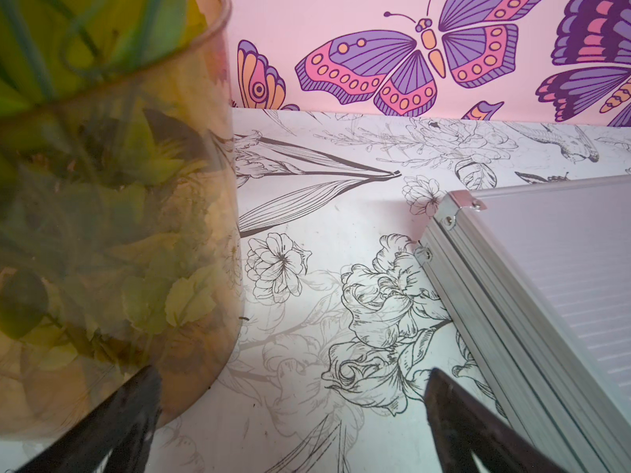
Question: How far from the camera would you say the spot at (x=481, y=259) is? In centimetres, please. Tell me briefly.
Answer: Looks like 17.3cm.

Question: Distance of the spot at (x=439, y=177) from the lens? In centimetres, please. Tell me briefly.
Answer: Approximately 31.7cm.

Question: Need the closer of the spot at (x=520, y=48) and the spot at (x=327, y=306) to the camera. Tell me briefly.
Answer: That's the spot at (x=327, y=306).

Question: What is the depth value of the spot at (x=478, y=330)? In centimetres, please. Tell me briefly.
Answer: It's 18.2cm away.

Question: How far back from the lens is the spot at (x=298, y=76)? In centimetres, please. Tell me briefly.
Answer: Maybe 38.3cm.

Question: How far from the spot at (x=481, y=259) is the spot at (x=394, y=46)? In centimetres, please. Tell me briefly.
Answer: Roughly 31.9cm.

